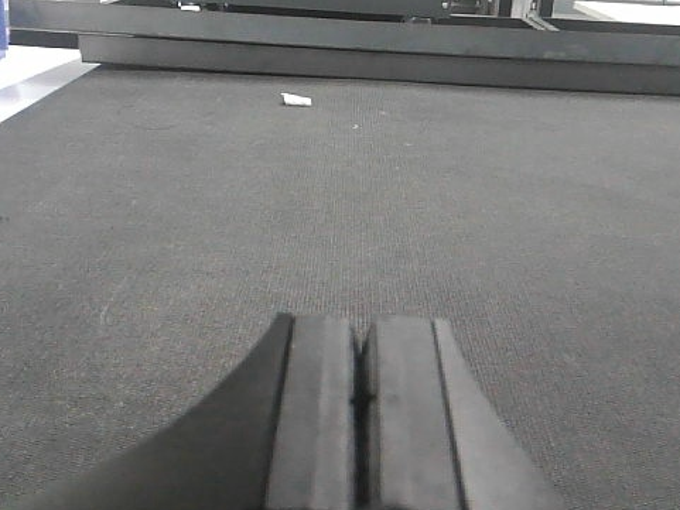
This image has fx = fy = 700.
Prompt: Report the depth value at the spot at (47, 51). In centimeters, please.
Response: 102.7cm

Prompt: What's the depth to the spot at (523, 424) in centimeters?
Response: 32.5cm

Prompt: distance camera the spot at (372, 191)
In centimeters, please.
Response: 57.4cm

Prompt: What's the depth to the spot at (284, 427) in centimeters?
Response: 8.4cm

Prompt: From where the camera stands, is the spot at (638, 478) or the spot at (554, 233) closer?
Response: the spot at (638, 478)

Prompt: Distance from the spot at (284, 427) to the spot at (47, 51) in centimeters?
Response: 108.4cm

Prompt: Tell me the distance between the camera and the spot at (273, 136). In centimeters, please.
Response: 69.9cm

